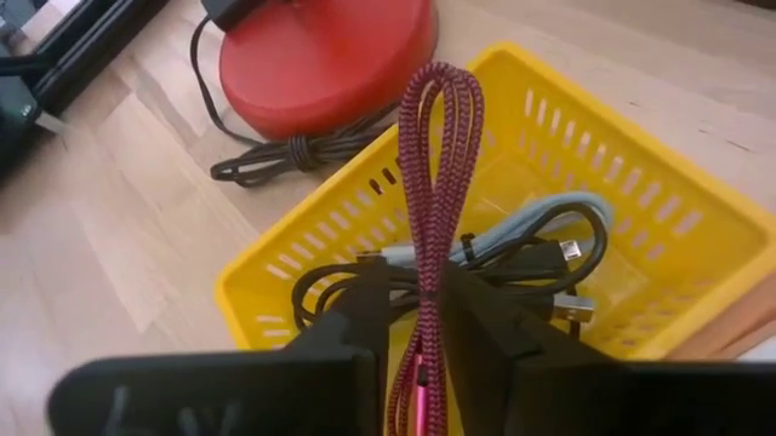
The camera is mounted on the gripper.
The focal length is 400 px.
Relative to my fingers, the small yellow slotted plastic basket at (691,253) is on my right.
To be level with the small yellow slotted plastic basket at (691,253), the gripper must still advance 2 centimetres.
